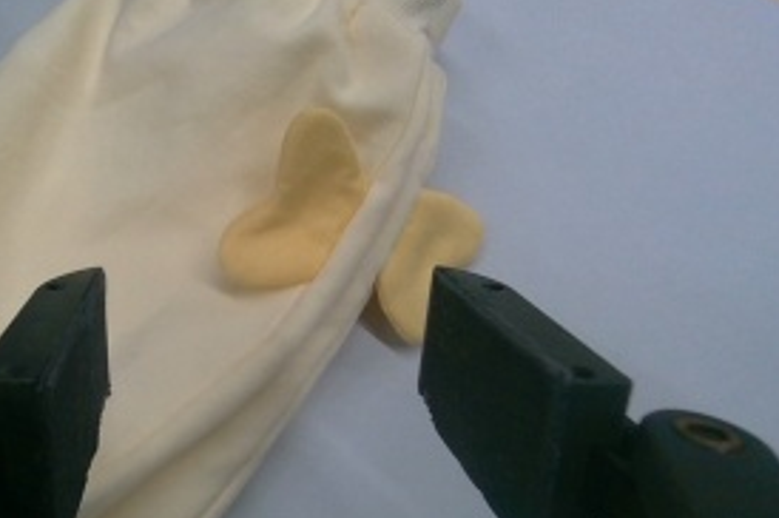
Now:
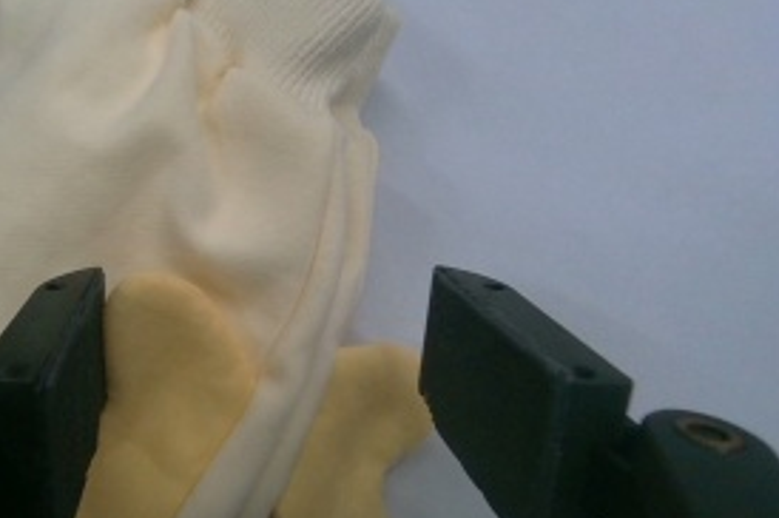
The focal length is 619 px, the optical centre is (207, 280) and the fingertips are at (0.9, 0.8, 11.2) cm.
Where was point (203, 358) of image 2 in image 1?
[346, 164]
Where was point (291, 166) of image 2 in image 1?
[401, 63]
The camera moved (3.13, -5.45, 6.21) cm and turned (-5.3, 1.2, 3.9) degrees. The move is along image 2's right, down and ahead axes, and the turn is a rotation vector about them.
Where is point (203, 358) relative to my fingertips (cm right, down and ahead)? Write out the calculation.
Same point in image 1: (346, 164)
Lens distortion: small
With the camera's turn undone = (346, 164) rotated by (5.3, -1.2, -3.9) degrees = (325, 95)
Disparity in y = 95 − 358 = -263 px
Pixels from centre = 95 − 280 = -185 px
Depth = (focal length × move down − pixels from centre × move ahead) ÷ disparity = (619 × (-5.45) − (-185) × 6.21) ÷ (-263) = (-3373.55 − (-1148.85)) ÷ (-263) = -2224.7 ÷ (-263) = 8.5 cm
Right of the camera = (x − centre x) × depth ÷ focal length = (203 − 207) × 8.5 ÷ 619 = -0.1 cm
Down from the camera = (y − centre y) × depth ÷ focal length = (358 − 280) × 8.5 ÷ 619 = 1.1 cm
Offset = (right, down, depth) − fingertips = (-0.1, 1.1, 8.5) − (0.9, 0.8, 11.2) = (-1.0, 0.3, -2.7) cm
Would the fingertips close on that exact spot? maybe
